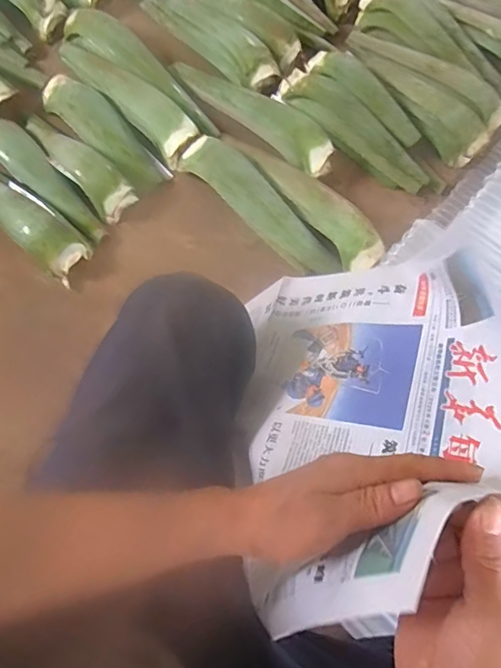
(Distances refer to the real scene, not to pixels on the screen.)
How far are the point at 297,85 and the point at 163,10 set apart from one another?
1.442ft

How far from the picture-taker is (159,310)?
0.444m

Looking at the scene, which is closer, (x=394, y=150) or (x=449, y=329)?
(x=449, y=329)

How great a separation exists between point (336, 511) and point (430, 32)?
4.188 feet

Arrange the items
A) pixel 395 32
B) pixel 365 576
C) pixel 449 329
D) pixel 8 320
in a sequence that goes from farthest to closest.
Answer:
pixel 395 32 → pixel 8 320 → pixel 449 329 → pixel 365 576

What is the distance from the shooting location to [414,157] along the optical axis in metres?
1.111

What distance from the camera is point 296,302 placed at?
570 mm

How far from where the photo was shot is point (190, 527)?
309mm

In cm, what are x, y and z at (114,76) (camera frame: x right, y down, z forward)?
(-31.0, -58.4, 111.4)

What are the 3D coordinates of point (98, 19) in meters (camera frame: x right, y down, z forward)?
(-0.356, -0.734, 1.144)

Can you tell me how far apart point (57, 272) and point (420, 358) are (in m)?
0.736

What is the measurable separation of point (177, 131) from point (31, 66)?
42.3cm

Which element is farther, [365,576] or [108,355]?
[108,355]

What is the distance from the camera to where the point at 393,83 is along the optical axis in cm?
114.1

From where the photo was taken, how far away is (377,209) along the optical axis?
3.678 feet

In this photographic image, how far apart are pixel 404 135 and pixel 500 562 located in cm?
103.7

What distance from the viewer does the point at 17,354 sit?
958 millimetres

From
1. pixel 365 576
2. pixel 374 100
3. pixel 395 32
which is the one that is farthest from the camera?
pixel 395 32

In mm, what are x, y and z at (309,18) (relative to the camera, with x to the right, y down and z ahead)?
(147, -783, 1217)

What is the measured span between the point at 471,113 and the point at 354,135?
0.838 ft

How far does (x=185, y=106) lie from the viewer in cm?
109.7

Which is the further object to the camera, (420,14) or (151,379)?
(420,14)

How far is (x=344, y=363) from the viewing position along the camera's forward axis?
18.44 inches
